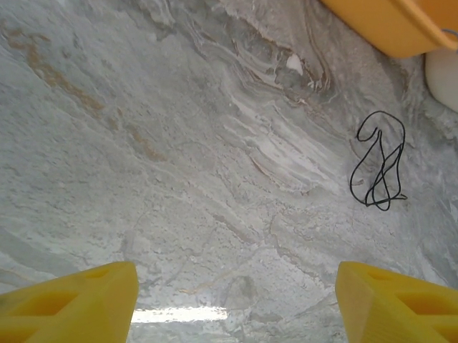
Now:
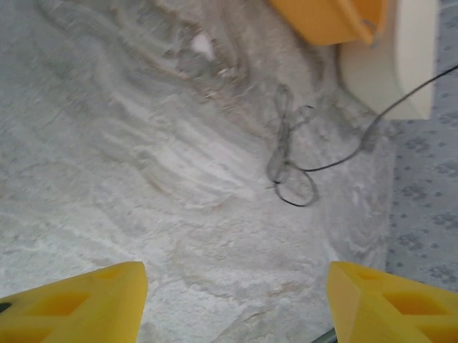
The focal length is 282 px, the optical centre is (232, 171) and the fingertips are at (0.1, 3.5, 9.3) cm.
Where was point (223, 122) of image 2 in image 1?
[310, 124]
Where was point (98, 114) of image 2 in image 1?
[222, 112]
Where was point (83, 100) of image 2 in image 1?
[213, 102]
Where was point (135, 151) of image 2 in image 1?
[244, 140]
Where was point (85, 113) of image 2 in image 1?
[214, 111]
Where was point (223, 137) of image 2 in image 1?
[311, 136]
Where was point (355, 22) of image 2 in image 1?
[432, 32]
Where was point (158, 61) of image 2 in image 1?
[262, 76]
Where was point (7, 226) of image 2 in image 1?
[168, 180]
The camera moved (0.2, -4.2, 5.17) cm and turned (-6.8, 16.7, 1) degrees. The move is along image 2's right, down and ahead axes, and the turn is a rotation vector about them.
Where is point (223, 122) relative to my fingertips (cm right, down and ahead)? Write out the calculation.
Same point in image 1: (310, 124)
Lens distortion: small
Corrected for the turn = (310, 124) rotated by (6.8, -16.7, -1) degrees = (226, 90)
Disparity in y = 90 - 122 = -32 px
Pixels from centre = 90 - 171 = -81 px
Depth = (focal length * move down - pixels from centre * move ahead) / disparity = (282 * (-4.2) - (-81) * 5.17) / (-32) = (-1184.4 - (-418.77)) / (-32) = -765.63 / (-32) = 23.9 cm
Right of the camera = (x - centre x) * depth / focal length = (223 - 232) * 23.9 / 282 = -0.8 cm
Down from the camera = (y - centre y) * depth / focal length = (122 - 171) * 23.9 / 282 = -4.2 cm
Offset = (right, down, depth) - fingertips = (-0.8, -4.2, 23.9) - (0.1, 3.5, 9.3) = (-0.9, -7.7, 14.6) cm
Would closing now pinch that exact spot? no
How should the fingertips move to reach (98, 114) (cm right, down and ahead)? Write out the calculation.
Same point in image 1: (222, 112)
Lens distortion: small
Corrected for the turn = (222, 112) rotated by (6.8, -16.7, -1) degrees = (133, 72)
Disparity in y = 72 - 114 = -42 px
Pixels from centre = 72 - 171 = -99 px
Depth = (focal length * move down - pixels from centre * move ahead) / disparity = (282 * (-4.2) - (-99) * 5.17) / (-42) = (-1184.4 - (-511.83)) / (-42) = -672.57 / (-42) = 16.0 cm
Right of the camera = (x - centre x) * depth / focal length = (98 - 232) * 16.0 / 282 = -7.6 cm
Down from the camera = (y - centre y) * depth / focal length = (114 - 171) * 16.0 / 282 = -3.2 cm
Offset = (right, down, depth) - fingertips = (-7.6, -3.2, 16.0) - (0.1, 3.5, 9.3) = (-7.7, -6.7, 6.7) cm
Would closing now pinch that exact spot? no
